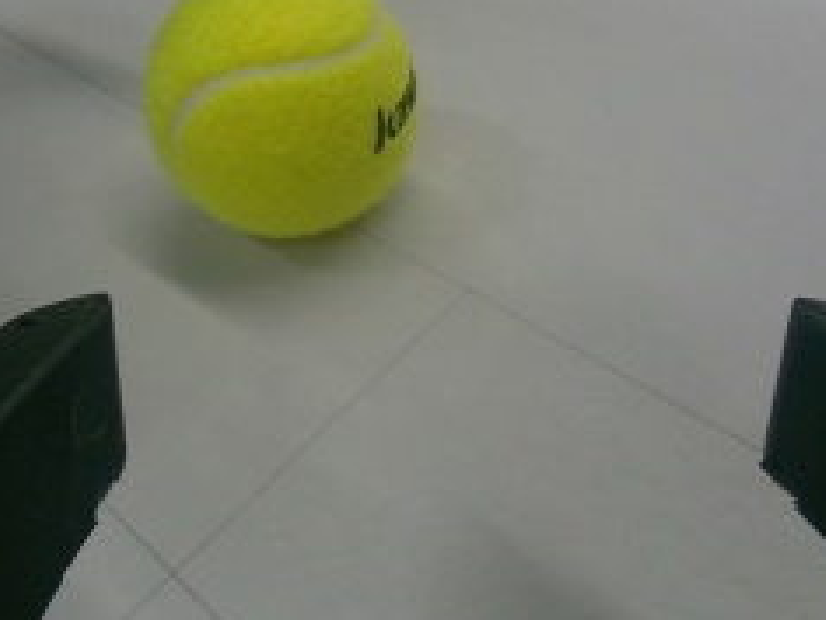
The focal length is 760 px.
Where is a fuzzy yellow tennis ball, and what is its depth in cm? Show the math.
Pixel: (285, 110)
Opposite edges: (148, 98), (414, 98)
Apparent span = 414 - 148 = 266 px
True span ~ 6.0 cm
Distance = focal length * true span / apparent span = 760 * 6.0 / 266 = 17.1 cm
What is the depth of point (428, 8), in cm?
28.0
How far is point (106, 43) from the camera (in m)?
0.285
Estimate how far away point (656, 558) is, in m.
0.139
